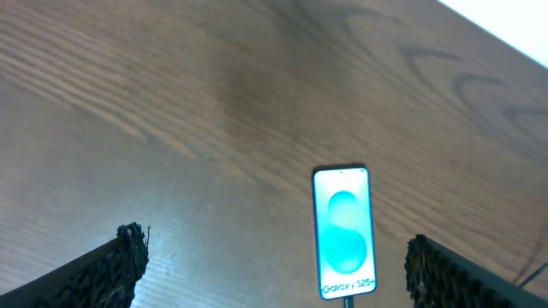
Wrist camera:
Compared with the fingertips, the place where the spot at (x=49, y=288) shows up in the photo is lower.
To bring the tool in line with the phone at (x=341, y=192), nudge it right.
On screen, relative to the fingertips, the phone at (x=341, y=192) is higher.
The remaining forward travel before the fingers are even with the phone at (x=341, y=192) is 8.7 inches.
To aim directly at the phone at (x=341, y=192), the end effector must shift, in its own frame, down.
